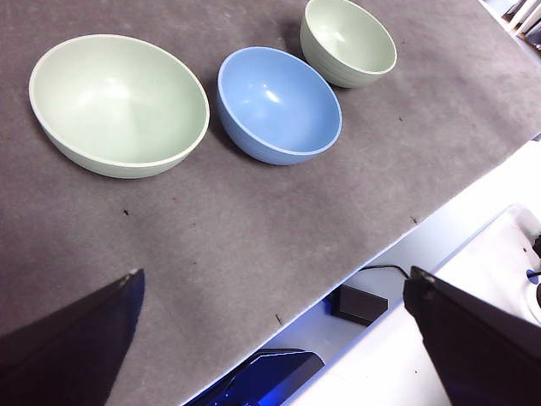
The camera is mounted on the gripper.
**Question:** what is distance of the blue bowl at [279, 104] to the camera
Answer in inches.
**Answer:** The blue bowl at [279, 104] sits about 17.9 in away.

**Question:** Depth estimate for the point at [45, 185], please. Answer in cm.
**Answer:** The camera is 31.8 cm from the point at [45, 185].

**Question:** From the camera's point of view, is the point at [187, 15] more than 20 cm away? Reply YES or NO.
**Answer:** YES

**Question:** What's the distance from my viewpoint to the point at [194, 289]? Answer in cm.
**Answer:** Approximately 32.4 cm.

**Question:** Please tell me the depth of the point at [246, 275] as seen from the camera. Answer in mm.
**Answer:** Close to 349 mm.

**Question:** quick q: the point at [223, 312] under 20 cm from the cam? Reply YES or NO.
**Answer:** NO

